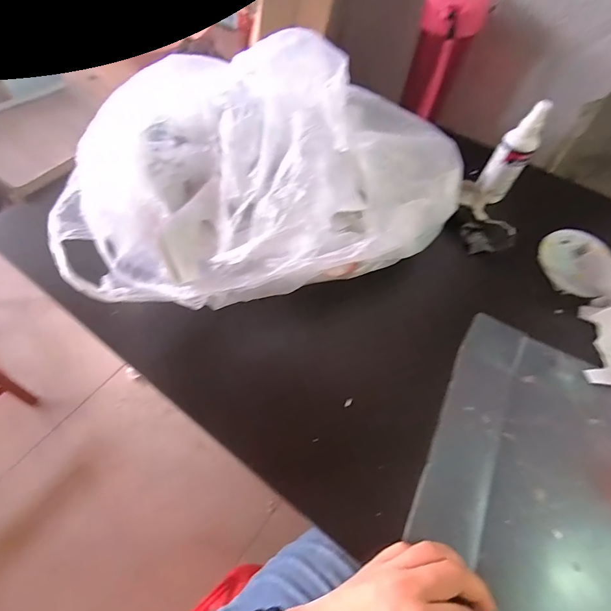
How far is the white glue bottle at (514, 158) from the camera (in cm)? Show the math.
Edges: (550, 100), (483, 200)
True size ~ 15.3 cm
Size in the image = sqrt((550 - 483)**2 + (200 - 100)**2) = 120 px
Focal length ~ 390 px
Distance = focal length * true size / size in the image = 390 * 15.3 / 120 = 49.7 cm
